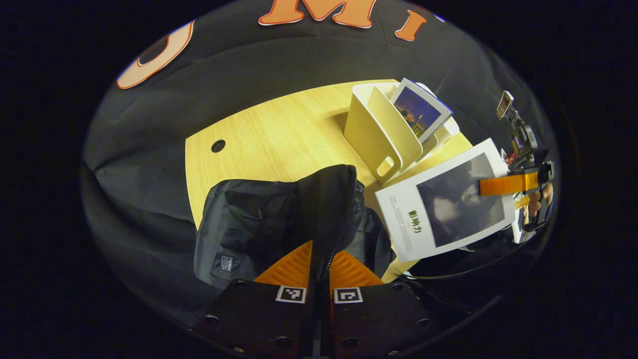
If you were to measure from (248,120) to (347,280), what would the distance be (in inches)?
23.74

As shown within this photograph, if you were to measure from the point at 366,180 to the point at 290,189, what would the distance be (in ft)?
0.678

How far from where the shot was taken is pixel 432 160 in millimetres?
469

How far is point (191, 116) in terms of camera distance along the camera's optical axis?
0.384 metres

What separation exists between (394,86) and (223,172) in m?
0.593

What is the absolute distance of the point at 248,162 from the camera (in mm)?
439

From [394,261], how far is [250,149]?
0.553 meters

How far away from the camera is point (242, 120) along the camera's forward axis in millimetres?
507

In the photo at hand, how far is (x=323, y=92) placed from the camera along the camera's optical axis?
58.0 centimetres

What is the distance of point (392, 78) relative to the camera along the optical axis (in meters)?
0.659

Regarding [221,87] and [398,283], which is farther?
[221,87]

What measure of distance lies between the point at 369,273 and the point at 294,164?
0.388 m

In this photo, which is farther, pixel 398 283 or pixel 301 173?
pixel 301 173

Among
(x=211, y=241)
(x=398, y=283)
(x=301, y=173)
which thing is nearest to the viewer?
(x=398, y=283)

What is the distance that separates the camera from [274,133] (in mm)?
484

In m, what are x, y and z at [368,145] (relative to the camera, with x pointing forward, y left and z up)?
(0.383, -0.127, 0.108)

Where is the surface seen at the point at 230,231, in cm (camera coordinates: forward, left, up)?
(28.3, 18.3, -11.5)

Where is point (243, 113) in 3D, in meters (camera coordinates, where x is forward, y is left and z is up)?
(0.521, 0.291, 0.310)

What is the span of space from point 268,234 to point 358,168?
1.004ft

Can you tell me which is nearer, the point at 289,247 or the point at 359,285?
the point at 359,285

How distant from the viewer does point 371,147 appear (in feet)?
1.232

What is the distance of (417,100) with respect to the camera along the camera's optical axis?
28.3 centimetres

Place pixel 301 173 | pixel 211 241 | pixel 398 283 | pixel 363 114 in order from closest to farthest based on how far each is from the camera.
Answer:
1. pixel 398 283
2. pixel 211 241
3. pixel 363 114
4. pixel 301 173
